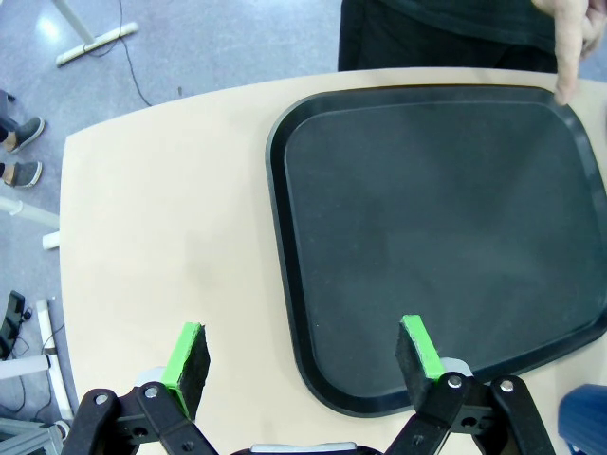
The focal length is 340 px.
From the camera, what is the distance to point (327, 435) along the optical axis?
0.798 feet

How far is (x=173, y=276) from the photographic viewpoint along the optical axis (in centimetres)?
26.6

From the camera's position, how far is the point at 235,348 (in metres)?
0.256

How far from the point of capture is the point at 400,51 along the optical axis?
43.0 centimetres

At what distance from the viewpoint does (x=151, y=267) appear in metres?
0.268

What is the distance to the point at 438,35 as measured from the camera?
36.8 cm

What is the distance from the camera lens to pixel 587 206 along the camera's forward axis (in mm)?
269

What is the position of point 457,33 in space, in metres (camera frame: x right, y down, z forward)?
(0.193, -0.249, 0.347)

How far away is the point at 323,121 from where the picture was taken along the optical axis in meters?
0.284

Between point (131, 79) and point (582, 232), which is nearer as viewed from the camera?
point (582, 232)

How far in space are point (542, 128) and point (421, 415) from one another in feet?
1.100

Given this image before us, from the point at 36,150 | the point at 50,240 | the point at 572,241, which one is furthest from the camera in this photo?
the point at 36,150

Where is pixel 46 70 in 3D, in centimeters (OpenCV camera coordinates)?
(-141.4, -89.8, 135.7)

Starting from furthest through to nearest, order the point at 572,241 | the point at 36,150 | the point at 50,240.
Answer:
the point at 36,150 → the point at 50,240 → the point at 572,241

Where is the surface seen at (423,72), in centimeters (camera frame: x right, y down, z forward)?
(11.8, -15.7, 29.6)

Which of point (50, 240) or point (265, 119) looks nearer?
point (265, 119)

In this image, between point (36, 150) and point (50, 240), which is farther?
point (36, 150)

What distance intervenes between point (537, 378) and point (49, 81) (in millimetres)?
2137

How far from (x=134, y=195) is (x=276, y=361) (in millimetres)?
187

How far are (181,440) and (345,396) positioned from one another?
0.638ft

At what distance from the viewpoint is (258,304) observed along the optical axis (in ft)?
0.860

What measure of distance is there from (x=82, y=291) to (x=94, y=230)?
0.057 metres

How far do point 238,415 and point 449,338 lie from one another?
18.1 cm
